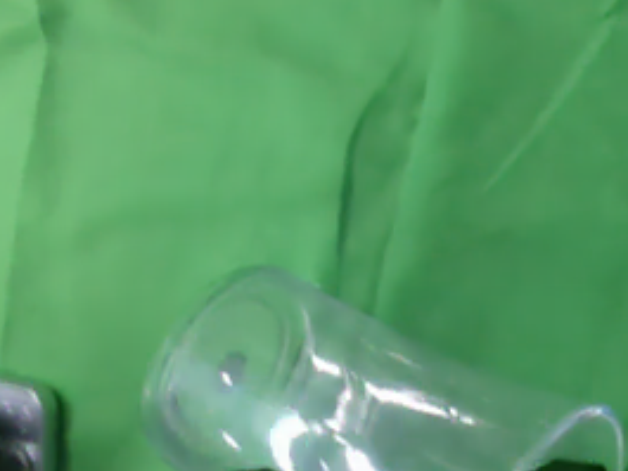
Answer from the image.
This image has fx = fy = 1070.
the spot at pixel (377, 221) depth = 14.3 in
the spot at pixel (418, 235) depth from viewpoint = 14.0 in
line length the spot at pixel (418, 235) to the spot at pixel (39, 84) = 7.5 in
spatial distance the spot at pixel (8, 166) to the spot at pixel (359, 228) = 7.2 in
